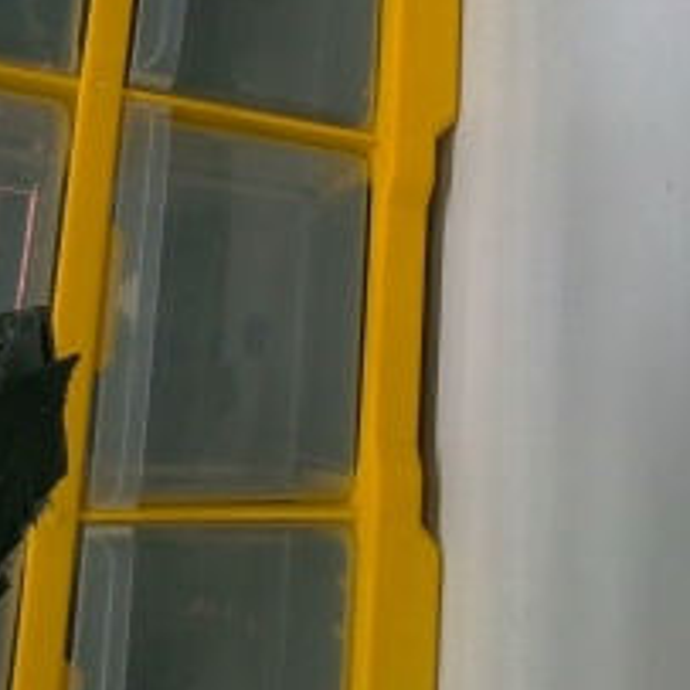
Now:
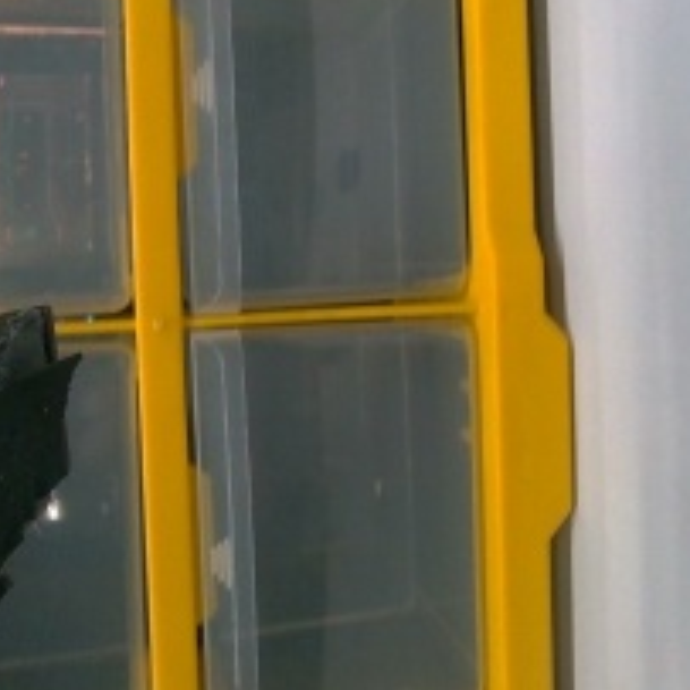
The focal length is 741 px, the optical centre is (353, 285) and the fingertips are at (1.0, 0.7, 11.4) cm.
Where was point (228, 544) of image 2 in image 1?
out of view
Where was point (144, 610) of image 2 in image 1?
out of view
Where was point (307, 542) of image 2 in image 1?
out of view
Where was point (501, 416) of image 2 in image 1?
[373, 621]
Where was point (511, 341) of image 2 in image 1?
[387, 549]
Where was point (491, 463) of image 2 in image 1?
[360, 667]
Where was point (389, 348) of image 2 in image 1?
[273, 548]
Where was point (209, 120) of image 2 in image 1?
[129, 326]
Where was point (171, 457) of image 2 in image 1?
[47, 653]
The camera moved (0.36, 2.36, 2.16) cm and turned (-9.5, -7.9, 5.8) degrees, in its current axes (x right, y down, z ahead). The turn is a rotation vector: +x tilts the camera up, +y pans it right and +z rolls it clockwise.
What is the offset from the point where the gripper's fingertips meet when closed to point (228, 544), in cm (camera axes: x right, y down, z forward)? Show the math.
In image 1: out of view, so can't triangulate
Estimated depth ~ 19.1 cm
Right of the camera = (x - centre x) * depth / focal length = (228 - 353) * 19.1 / 741 = -3.2 cm
Down from the camera = (y - centre y) * depth / focal length = (544 - 285) * 19.1 / 741 = 6.7 cm
Offset = (right, down, depth) - fingertips = (-3.2, 6.7, 19.1) - (1.0, 0.7, 11.4) = (-4.2, 6.0, 7.7) cm
Between the fingers? no
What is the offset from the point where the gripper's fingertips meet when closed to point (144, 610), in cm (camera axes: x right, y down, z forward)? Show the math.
In image 1: out of view, so can't triangulate
Estimated depth ~ 19.9 cm
Right of the camera = (x - centre x) * depth / focal length = (144 - 353) * 19.9 / 741 = -5.6 cm
Down from the camera = (y - centre y) * depth / focal length = (610 - 285) * 19.9 / 741 = 8.7 cm
Offset = (right, down, depth) - fingertips = (-5.6, 8.7, 19.9) - (1.0, 0.7, 11.4) = (-6.6, 8.0, 8.5) cm
Between the fingers? no
